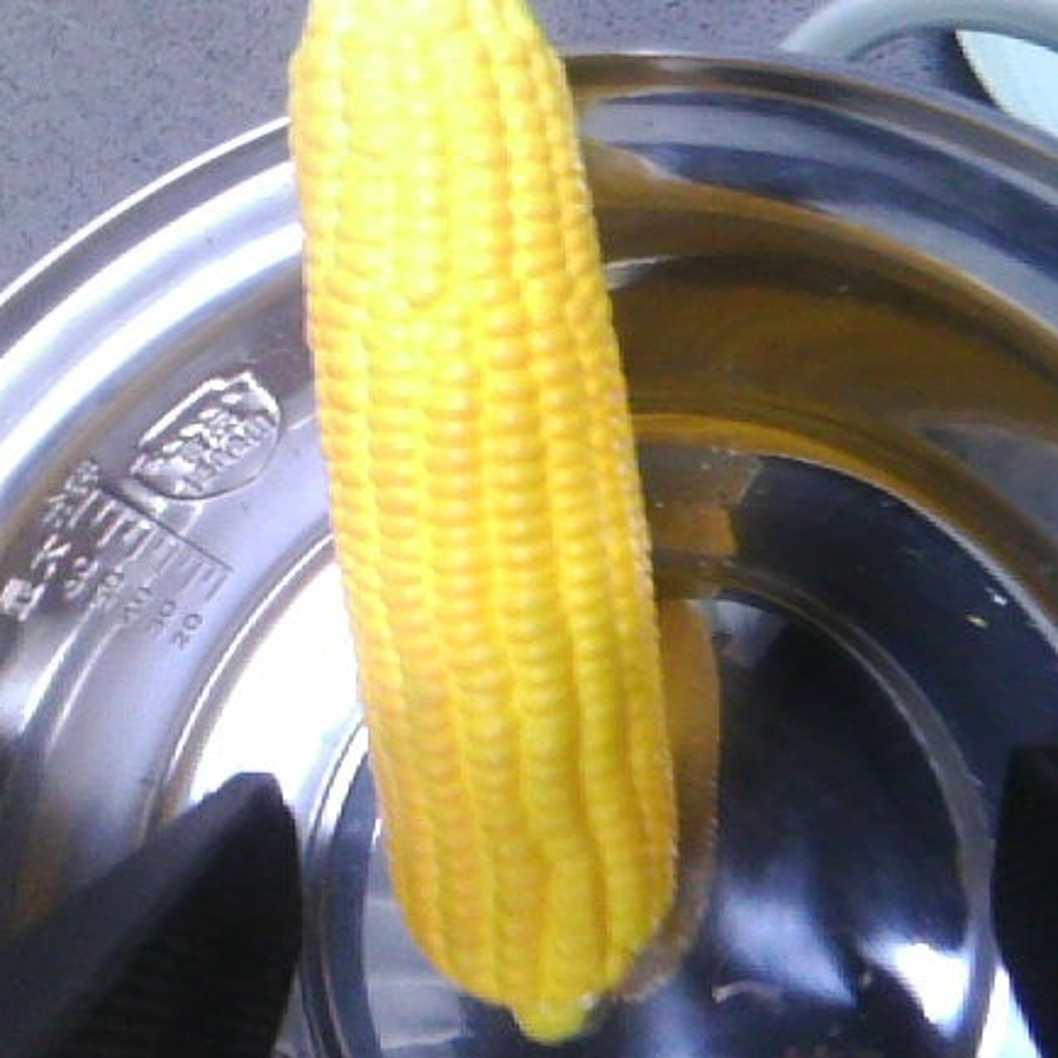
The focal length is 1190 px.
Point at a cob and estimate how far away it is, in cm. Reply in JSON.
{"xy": [469, 379], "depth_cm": 16.0}
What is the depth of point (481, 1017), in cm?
22.5
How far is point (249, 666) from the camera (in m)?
0.226
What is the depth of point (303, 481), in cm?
21.3
